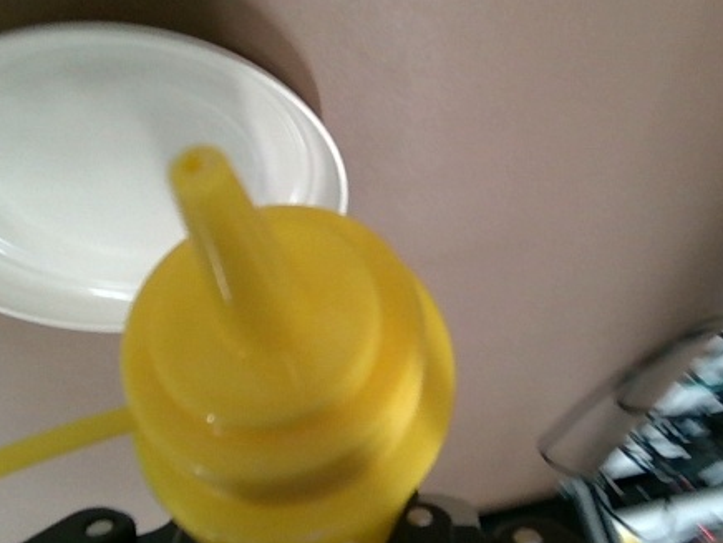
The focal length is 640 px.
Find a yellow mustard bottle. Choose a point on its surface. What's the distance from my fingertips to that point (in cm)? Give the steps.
Where the fingertips would meet: at (346, 469), depth ≈ 16.4 cm
Yellow mustard bottle: at (291, 366), depth ≈ 8.0 cm
Forward = object depth - fingertip depth = 8.0 - 16.4 = -8.4 cm
Right of the fingertips ≈ -0.1 cm
Down from the fingertips ≈ -4.3 cm
Total distance = √(forward² + right² + down²) = √((-8.4)² + (-0.1)² + (-4.3)²) = 9.4 cm
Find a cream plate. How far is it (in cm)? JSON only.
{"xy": [14, 158], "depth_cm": 27.9}
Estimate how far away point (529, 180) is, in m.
0.388
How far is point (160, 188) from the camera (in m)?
0.315
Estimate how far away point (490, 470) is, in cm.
97.9
